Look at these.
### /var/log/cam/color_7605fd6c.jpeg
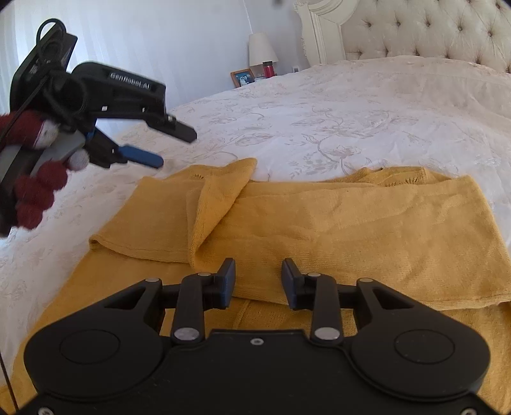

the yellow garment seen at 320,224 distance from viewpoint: 18.5 centimeters.
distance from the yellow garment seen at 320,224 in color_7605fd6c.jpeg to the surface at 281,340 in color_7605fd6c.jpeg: 13.9 centimeters.
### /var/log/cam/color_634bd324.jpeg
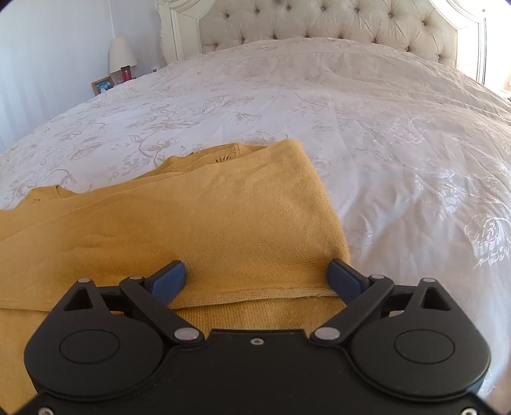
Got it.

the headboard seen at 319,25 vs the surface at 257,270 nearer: The surface at 257,270.
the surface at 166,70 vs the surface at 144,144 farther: The surface at 166,70.
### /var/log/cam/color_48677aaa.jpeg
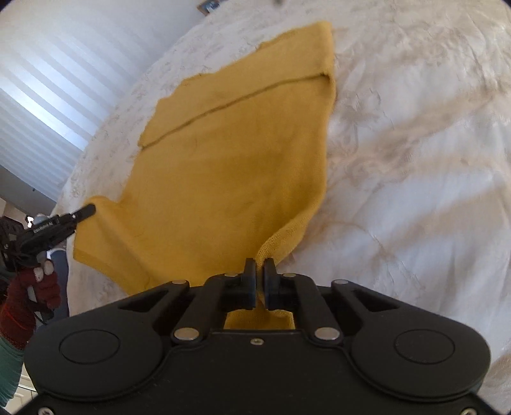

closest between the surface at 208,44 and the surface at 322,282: The surface at 322,282.
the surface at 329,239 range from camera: 16.2 centimeters.
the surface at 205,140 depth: 30.9 centimeters.
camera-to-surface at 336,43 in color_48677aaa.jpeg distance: 27.6 centimeters.
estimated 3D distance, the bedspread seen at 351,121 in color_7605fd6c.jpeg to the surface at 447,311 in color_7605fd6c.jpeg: 36.6 centimeters.
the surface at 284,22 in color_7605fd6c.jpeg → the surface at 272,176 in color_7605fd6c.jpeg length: 153.6 centimeters.
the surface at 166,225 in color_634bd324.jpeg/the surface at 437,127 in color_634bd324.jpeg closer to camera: The surface at 166,225 in color_634bd324.jpeg.
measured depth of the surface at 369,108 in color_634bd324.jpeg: 34.8 centimeters.
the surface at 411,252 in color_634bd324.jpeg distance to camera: 13.5 centimeters.
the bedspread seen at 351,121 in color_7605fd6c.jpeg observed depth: 38.6 centimeters.
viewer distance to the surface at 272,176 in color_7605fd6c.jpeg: 27.7 centimeters.
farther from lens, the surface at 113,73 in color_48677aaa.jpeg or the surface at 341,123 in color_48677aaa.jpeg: The surface at 113,73 in color_48677aaa.jpeg.
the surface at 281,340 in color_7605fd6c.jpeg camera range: 5.5 centimeters.
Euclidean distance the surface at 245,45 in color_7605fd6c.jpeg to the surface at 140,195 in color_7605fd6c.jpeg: 167.6 centimeters.
